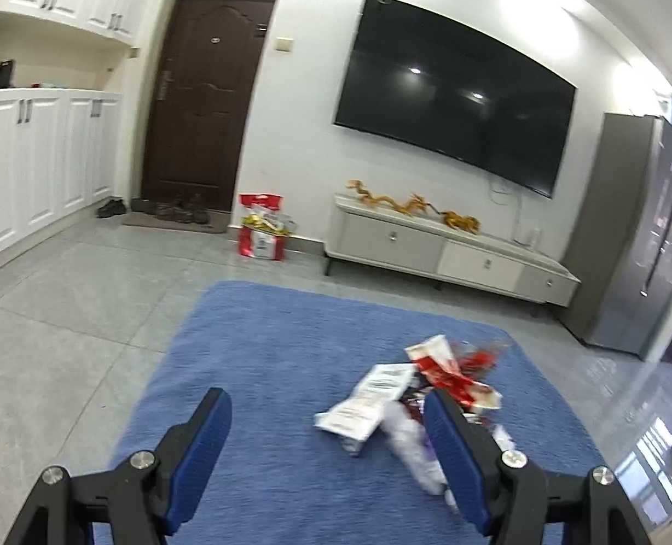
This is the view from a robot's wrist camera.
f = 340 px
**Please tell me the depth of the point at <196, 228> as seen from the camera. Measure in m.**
2.15 metres.

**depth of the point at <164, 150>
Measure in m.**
2.37 metres, roughly.

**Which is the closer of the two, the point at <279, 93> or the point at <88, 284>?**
The point at <88, 284> is in front.

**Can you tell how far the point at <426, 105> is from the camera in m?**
1.74 metres.

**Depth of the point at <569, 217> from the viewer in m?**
Approximately 2.11 metres.

